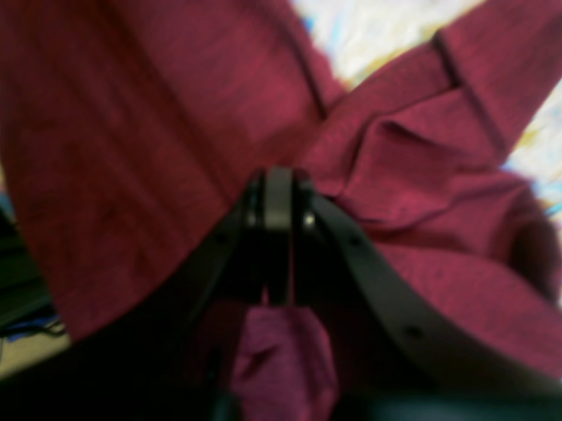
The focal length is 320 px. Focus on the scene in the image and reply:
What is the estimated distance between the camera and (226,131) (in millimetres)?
164

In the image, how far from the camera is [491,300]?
0.559 ft

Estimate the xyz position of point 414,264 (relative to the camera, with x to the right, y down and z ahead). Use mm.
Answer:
(71, 28, 169)

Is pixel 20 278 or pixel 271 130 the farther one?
pixel 20 278

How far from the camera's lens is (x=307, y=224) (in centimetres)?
9.4

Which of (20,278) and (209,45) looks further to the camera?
(20,278)

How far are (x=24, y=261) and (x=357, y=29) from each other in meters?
0.301

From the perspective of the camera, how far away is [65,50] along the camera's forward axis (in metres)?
0.161

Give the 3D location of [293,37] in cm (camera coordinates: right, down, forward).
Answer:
(0.7, -9.4, 17.3)

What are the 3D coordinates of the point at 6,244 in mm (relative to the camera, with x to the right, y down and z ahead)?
(-216, 27, 252)

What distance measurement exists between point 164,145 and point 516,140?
0.195 m

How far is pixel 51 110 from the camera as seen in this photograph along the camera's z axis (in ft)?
0.530

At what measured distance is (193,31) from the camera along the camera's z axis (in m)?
0.168

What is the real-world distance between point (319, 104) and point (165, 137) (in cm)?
8.2

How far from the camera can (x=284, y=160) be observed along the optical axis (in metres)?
0.164

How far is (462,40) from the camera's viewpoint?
0.166 metres

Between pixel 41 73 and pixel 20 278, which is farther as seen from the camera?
pixel 20 278

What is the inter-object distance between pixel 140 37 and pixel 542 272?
255 mm

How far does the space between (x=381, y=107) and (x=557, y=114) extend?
4.64 inches

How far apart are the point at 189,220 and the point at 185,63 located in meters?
0.083

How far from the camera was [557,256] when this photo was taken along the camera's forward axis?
0.616 ft
